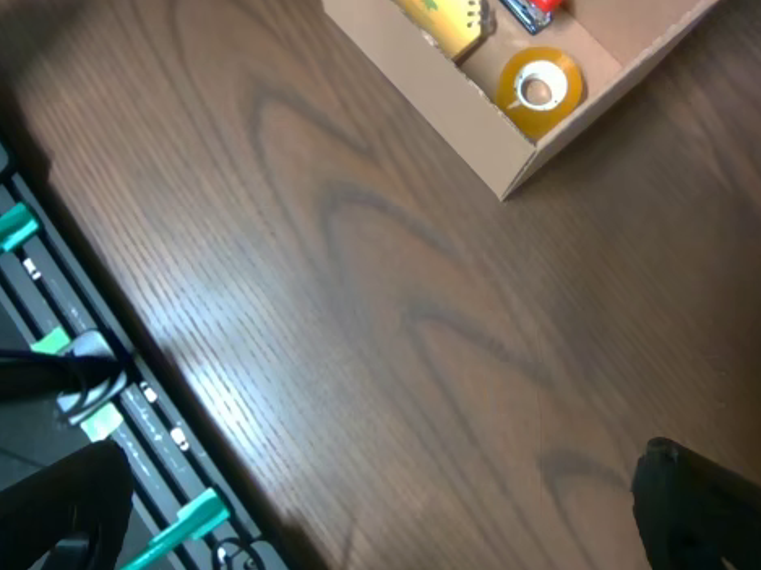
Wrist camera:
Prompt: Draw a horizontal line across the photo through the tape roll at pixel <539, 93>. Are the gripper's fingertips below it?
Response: yes

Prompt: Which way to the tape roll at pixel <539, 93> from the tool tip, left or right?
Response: right

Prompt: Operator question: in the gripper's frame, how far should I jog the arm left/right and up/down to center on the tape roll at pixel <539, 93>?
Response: right by 11.2 centimetres, up by 4.3 centimetres

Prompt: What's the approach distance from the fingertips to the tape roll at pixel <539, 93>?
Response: around 31.8 centimetres

